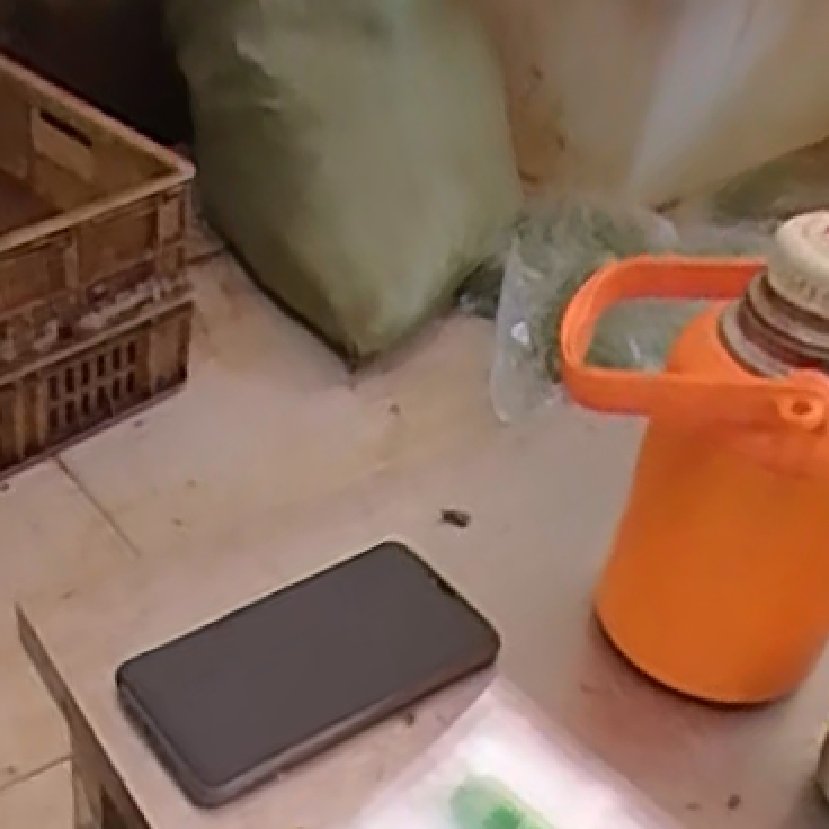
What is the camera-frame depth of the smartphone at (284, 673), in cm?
55.9
